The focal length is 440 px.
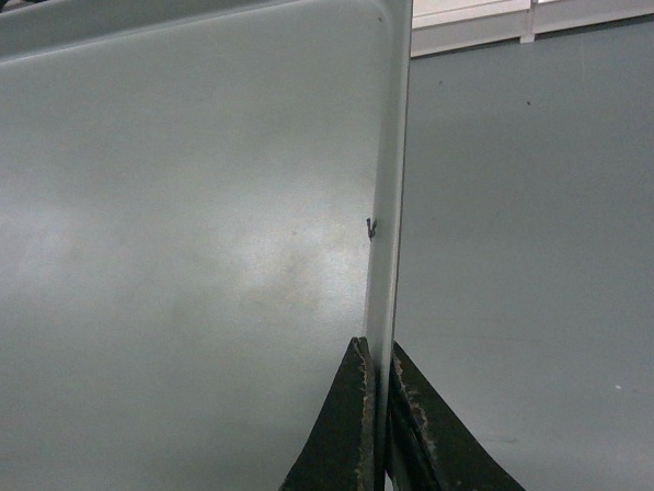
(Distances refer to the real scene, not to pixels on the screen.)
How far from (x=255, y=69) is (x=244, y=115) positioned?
1.9 centimetres

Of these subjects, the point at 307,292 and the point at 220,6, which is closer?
the point at 307,292

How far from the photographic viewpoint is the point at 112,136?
16.3 centimetres

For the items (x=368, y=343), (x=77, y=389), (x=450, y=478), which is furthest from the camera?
(x=77, y=389)

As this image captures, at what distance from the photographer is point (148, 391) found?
11.8 centimetres

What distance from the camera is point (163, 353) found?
0.396ft

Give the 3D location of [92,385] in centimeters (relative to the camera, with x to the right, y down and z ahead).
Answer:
(-6.8, 4.0, 12.5)

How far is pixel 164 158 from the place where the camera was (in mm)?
151

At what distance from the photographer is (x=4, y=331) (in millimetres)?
145

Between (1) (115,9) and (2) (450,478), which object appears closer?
(2) (450,478)

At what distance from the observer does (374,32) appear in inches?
5.65

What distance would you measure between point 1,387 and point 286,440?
10.0 centimetres

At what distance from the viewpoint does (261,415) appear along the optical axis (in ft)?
0.352

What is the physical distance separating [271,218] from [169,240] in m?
0.034

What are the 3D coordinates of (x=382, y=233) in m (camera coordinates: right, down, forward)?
(0.014, -0.003, 0.109)

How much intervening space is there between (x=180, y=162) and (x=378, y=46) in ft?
0.246

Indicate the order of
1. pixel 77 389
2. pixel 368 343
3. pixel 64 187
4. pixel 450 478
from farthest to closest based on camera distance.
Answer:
pixel 64 187, pixel 77 389, pixel 368 343, pixel 450 478

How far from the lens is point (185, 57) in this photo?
0.545 feet

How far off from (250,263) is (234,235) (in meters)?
0.011

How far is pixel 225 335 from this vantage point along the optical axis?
0.385ft

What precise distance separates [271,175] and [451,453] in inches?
3.67

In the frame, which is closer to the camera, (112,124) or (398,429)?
(398,429)

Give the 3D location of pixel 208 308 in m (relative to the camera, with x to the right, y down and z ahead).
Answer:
(-0.033, 0.018, 0.122)
